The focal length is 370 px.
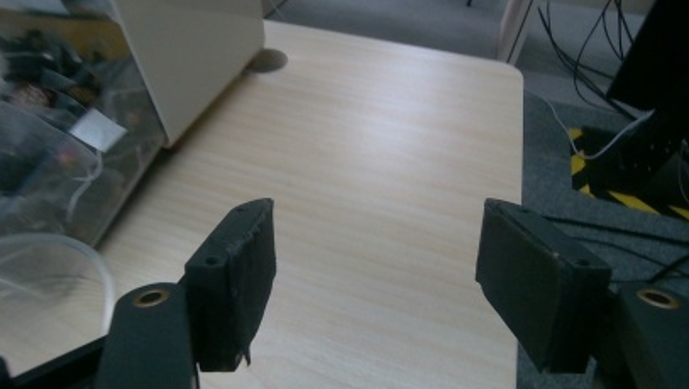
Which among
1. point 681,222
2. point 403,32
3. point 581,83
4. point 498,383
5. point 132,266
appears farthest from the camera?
point 403,32

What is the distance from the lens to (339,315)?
197 mm

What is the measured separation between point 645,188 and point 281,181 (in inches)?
51.64

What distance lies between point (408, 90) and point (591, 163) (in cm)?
114.8

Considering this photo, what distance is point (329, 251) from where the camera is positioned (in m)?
0.223

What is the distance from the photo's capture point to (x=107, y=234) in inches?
8.89

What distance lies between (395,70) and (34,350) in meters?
0.337

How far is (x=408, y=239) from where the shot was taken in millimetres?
230

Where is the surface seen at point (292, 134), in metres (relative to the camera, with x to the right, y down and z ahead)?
(-0.042, -0.048, 0.293)

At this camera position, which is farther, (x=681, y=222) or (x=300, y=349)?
(x=681, y=222)

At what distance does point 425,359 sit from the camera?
0.184 m

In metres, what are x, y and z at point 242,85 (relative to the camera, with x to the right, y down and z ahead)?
(-0.092, -0.099, 0.334)

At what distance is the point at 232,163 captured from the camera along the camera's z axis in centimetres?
26.9

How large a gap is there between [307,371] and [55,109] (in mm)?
208

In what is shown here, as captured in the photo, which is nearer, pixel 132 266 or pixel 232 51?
pixel 132 266

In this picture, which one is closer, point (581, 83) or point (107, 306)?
point (107, 306)

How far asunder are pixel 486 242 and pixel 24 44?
291 mm

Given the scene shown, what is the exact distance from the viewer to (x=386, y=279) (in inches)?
8.34

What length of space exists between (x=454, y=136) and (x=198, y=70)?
20.0cm

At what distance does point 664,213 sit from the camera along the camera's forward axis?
108.0 centimetres

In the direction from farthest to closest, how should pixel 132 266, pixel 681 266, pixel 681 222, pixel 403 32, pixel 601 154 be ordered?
pixel 403 32 → pixel 601 154 → pixel 681 222 → pixel 681 266 → pixel 132 266

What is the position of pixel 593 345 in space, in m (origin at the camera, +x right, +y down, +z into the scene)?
(0.046, 0.028, 0.068)

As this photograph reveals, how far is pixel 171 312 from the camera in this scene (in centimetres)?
6.1
